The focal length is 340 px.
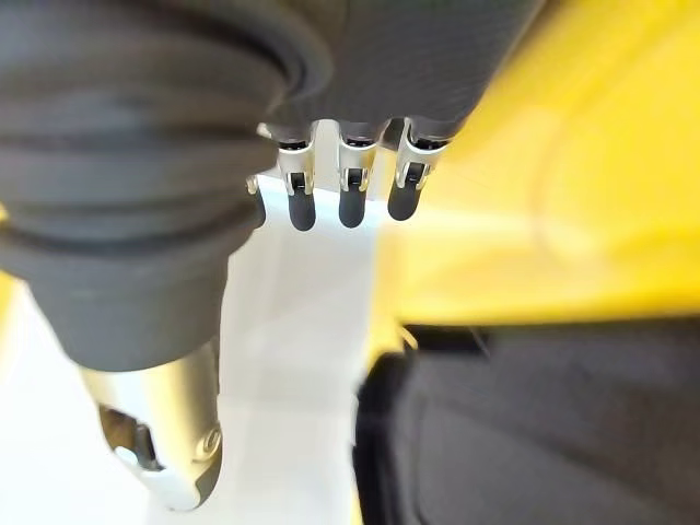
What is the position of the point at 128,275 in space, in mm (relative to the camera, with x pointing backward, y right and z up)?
(-60, -36, 1)

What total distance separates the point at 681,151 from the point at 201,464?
25.2 centimetres

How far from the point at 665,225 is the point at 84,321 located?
0.263 meters

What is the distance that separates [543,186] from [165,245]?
25.9 cm

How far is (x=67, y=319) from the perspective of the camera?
0.214 feet

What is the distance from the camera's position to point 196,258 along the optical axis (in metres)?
0.065

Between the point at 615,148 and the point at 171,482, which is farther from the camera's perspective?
the point at 615,148

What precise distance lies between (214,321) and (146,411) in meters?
0.027

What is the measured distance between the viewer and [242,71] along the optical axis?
5.3cm

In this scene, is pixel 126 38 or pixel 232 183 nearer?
pixel 126 38

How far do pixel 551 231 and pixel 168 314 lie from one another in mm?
258

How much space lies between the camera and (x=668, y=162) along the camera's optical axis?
0.177 m

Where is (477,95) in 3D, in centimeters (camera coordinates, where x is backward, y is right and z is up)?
(-7.8, 3.2, 4.1)

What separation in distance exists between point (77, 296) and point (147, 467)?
53 mm

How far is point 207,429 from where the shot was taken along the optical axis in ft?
0.309

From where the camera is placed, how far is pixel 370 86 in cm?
7.4

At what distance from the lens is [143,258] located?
60mm

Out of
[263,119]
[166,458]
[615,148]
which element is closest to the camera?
[263,119]

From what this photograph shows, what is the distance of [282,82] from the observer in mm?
60

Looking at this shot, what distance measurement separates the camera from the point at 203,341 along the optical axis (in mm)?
80

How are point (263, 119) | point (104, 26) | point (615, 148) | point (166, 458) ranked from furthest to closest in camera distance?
point (615, 148)
point (166, 458)
point (263, 119)
point (104, 26)

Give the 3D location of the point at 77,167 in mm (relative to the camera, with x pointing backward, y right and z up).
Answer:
(-50, -37, 16)

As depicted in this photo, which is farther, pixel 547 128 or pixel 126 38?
pixel 547 128
